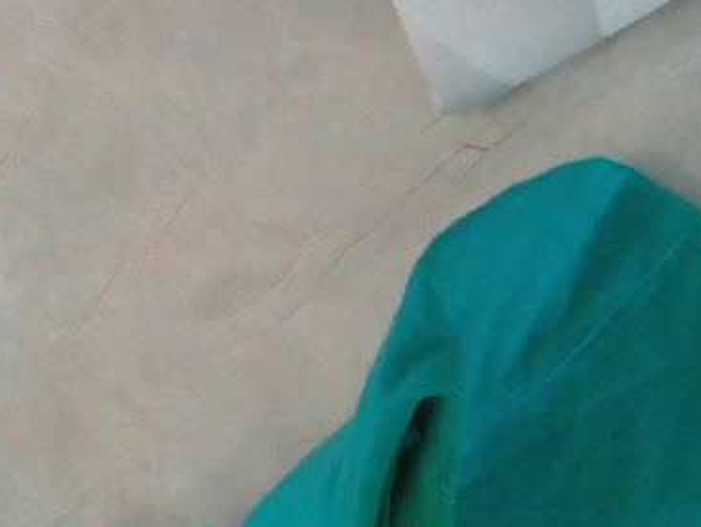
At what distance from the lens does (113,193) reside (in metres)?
0.247

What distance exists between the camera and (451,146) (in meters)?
0.179

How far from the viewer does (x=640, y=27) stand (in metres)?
0.153

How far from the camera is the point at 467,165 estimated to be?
0.177 metres

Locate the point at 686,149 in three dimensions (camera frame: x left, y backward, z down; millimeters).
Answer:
(-67, -151, -22)

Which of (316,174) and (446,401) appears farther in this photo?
(316,174)

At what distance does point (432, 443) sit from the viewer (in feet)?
0.299

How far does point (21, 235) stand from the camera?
27.8 cm

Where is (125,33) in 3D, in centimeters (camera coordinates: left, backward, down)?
(6.8, -23.3, -6.9)

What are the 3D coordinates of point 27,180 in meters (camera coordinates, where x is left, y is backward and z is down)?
(0.115, -0.271, -0.029)

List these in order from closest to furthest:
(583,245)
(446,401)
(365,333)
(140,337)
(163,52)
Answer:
1. (446,401)
2. (583,245)
3. (365,333)
4. (163,52)
5. (140,337)

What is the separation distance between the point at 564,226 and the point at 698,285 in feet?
0.095

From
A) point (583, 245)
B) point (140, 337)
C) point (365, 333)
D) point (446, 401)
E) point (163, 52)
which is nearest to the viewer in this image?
point (446, 401)

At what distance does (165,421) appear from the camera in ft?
0.816

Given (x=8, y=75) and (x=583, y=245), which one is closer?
(x=583, y=245)

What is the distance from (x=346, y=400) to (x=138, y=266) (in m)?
0.086

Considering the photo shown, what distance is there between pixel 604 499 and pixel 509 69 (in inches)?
3.79

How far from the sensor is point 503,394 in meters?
0.170

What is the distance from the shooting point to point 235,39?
210 millimetres

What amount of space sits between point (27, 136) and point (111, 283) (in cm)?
6.2

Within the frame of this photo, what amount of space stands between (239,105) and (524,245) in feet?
0.305

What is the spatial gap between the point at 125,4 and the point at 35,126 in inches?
2.38

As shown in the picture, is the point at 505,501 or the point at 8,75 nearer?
the point at 505,501
